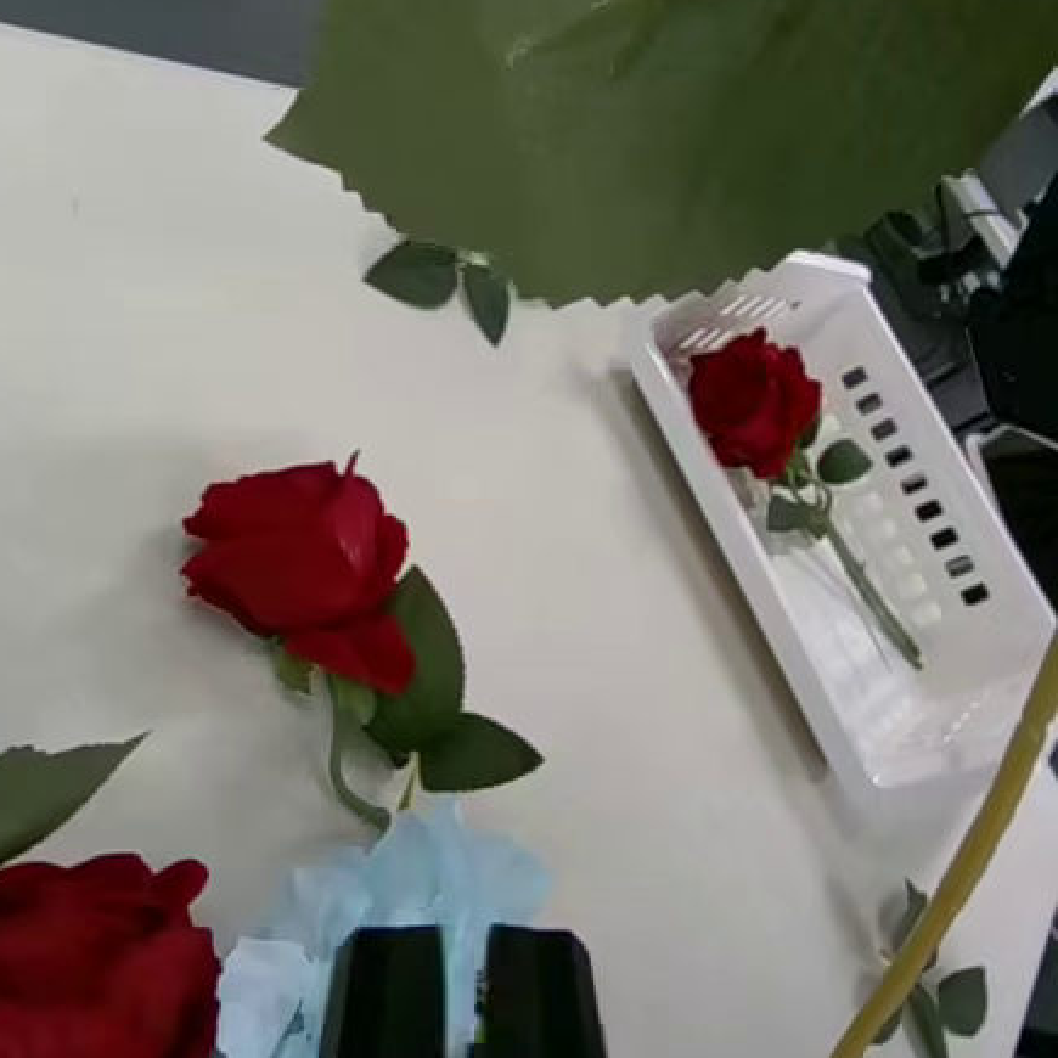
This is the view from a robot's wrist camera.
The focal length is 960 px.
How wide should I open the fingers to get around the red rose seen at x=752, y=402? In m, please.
0.081 metres
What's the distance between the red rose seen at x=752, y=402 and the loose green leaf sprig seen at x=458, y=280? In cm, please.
20.3 centimetres
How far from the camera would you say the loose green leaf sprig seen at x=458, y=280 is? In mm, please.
585 millimetres
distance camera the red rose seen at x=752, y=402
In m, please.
0.610 metres
